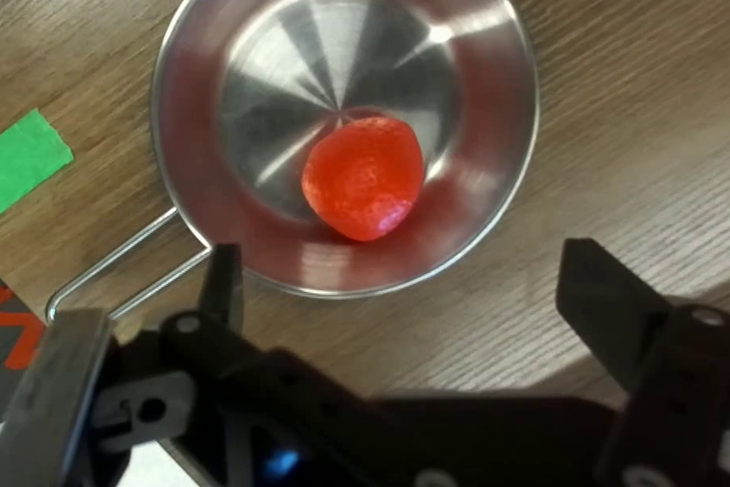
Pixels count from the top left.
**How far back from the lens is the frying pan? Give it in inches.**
9.1 inches

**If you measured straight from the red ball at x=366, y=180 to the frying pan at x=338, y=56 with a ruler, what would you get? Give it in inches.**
2.0 inches

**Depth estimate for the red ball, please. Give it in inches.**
9.2 inches

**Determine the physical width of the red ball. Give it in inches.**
2.0 inches

